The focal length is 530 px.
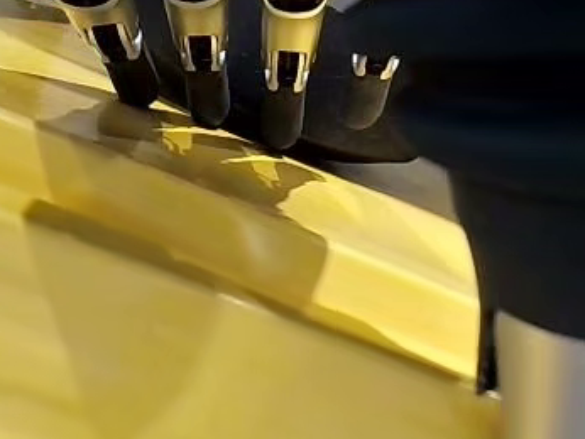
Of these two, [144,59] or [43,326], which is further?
[144,59]

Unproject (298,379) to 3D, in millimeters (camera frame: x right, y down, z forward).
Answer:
(1, 28, 91)

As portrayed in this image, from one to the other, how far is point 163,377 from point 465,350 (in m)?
0.053

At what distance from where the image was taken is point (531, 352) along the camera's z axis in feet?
0.228

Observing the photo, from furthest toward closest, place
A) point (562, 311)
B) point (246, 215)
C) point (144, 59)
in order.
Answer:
point (144, 59) > point (246, 215) > point (562, 311)

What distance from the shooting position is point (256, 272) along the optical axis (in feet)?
0.296

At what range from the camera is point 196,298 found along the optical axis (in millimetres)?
86

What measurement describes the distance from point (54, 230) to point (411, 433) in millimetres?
70

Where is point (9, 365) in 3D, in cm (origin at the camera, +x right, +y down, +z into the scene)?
(-4.8, 2.5, 8.5)

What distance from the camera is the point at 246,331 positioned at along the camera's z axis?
3.45 inches

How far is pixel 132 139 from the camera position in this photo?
0.337 feet

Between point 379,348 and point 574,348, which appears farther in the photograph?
point 379,348

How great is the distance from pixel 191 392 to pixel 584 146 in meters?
0.069

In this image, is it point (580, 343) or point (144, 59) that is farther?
point (144, 59)

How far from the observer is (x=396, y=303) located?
0.095m

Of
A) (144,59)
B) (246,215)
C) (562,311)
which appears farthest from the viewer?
(144,59)

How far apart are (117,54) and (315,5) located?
0.057 meters

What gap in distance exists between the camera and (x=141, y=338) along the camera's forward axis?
0.086m

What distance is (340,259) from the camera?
0.094 m

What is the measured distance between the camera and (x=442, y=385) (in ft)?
0.306

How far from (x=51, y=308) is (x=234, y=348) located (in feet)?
0.102

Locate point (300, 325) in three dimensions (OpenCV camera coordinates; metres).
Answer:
(0.001, 0.018, 0.089)
